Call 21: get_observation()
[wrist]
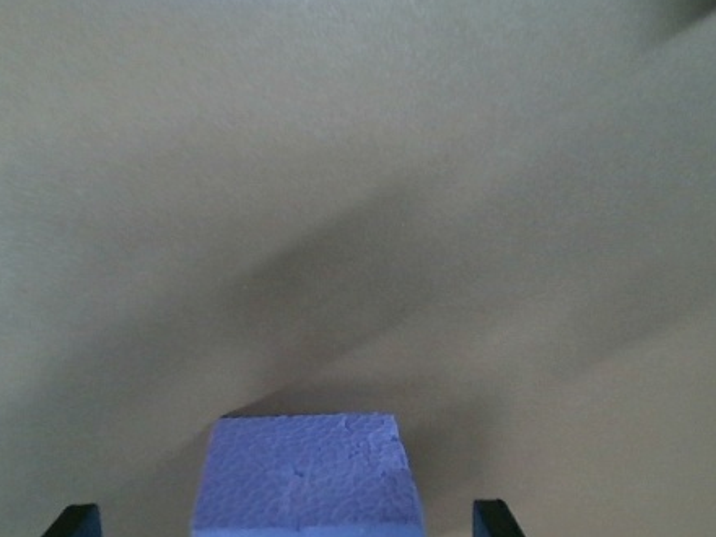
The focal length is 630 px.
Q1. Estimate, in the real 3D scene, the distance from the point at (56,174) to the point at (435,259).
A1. 4.6 inches

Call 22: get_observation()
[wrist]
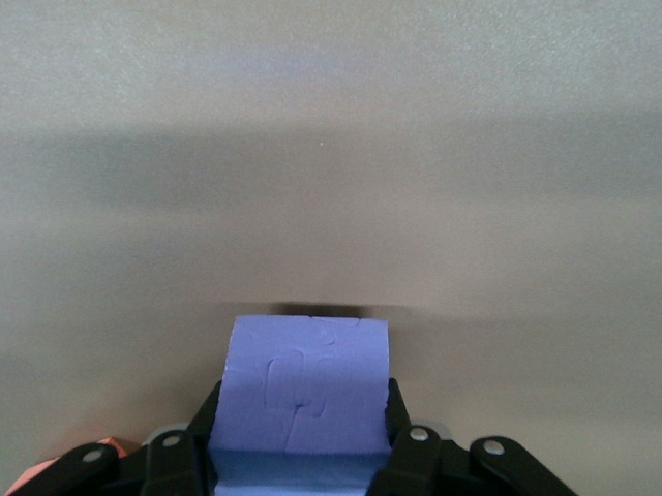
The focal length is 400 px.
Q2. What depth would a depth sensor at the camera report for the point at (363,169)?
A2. 6.3 inches

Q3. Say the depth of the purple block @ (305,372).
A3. 5.5 inches

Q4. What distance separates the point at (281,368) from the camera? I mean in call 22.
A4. 5.5 inches

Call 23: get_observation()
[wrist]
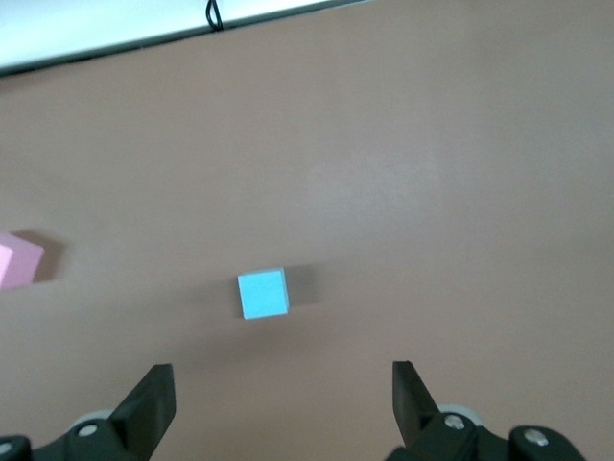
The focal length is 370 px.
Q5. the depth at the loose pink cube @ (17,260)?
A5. 20.8 inches

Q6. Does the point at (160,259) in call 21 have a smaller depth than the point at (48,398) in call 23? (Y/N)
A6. Y

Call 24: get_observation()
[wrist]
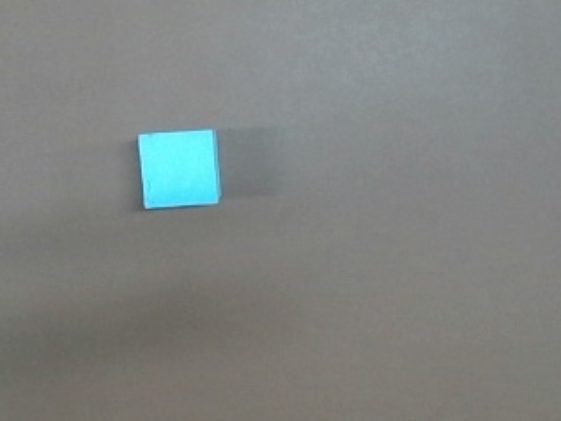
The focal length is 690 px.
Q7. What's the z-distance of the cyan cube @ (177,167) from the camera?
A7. 21.3 inches

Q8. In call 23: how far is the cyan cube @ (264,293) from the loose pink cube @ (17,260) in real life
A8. 14.2 inches

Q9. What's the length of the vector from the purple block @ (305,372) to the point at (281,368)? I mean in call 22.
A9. 0.3 inches

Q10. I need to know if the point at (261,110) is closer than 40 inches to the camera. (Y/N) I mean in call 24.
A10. Y

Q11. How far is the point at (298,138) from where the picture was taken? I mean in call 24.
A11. 23.6 inches

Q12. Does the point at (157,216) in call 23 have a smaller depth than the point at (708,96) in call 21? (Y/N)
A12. N

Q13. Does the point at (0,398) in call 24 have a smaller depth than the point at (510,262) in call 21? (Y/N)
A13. N

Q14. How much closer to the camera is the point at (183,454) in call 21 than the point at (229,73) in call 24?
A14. 15.0 inches

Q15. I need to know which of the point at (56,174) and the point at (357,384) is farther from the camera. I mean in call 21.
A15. the point at (357,384)

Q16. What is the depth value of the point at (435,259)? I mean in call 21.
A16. 7.8 inches

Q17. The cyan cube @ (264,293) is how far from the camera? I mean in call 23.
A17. 19.9 inches

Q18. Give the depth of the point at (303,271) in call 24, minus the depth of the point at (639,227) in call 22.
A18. 17.9 inches

